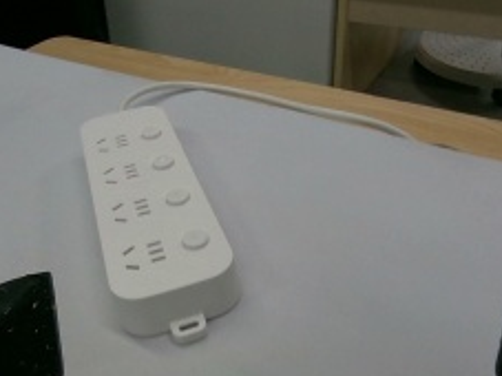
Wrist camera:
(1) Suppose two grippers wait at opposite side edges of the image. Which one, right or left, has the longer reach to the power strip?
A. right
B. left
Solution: A
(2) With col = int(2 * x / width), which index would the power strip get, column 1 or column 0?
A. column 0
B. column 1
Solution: A
